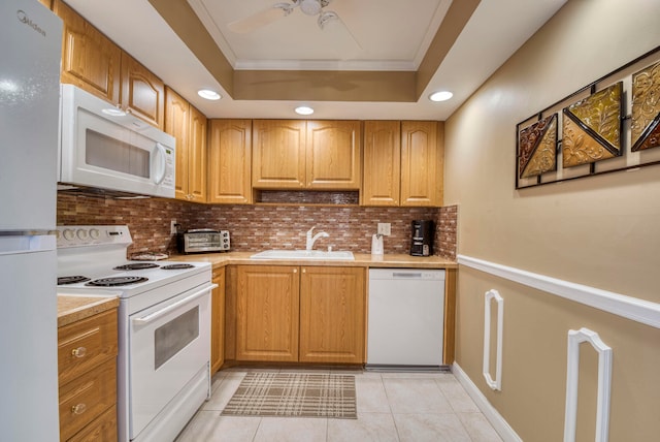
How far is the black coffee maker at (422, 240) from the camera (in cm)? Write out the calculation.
Edges: (422, 219), (422, 256)
Real span ≈ 33.9 cm
Apparent span = 256 - 219 = 37 px
Focal length ≈ 290 px
Distance from the camera = focal length * real span / apparent span = 290 * 33.9 / 37 = 265.7 cm
